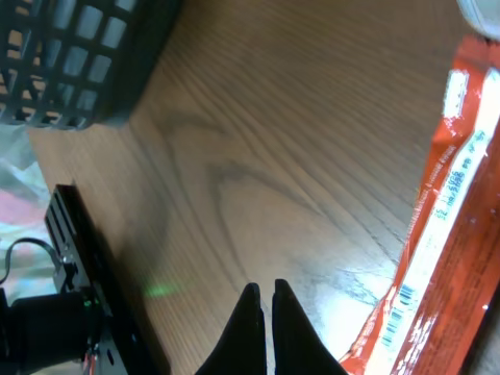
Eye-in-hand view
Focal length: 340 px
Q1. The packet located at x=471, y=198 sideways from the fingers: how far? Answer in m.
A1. Maybe 0.089m right.

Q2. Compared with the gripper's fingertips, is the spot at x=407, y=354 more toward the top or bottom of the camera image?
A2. The spot at x=407, y=354 is nearer the bottom of the camera image than the gripper's fingertips.

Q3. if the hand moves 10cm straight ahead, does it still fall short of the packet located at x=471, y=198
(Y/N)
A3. N

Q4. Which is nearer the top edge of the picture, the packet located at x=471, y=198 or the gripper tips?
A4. The packet located at x=471, y=198 is closer to the top edge than the gripper tips.

